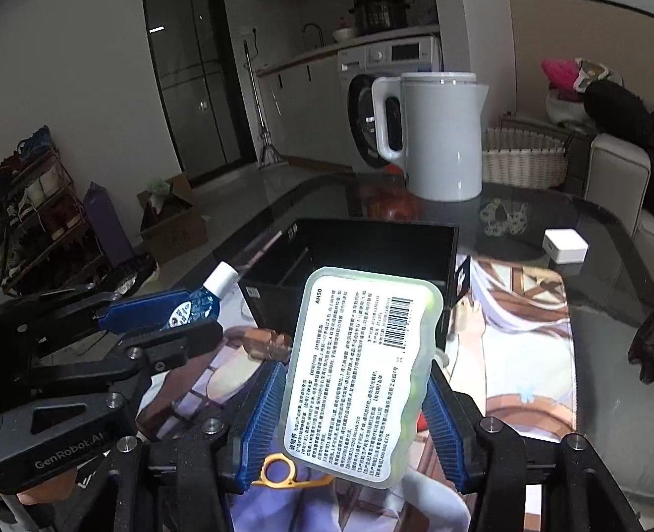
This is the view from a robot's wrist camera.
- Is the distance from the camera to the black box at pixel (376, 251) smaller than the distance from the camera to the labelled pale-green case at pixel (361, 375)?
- no
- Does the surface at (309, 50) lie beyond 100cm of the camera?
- yes
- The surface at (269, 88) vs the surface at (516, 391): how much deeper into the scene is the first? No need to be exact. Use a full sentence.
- Subtracting the depth of the surface at (516, 391) from that of the surface at (269, 88) gives 200cm.
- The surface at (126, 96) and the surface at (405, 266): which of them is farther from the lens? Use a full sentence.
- Between the surface at (126, 96) and the surface at (405, 266), the more distant from the lens is the surface at (126, 96).
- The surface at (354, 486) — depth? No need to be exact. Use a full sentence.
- The camera's distance to the surface at (354, 486) comes out to 16cm.
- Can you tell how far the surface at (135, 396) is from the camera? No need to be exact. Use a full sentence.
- The camera's distance to the surface at (135, 396) comes out to 9cm.
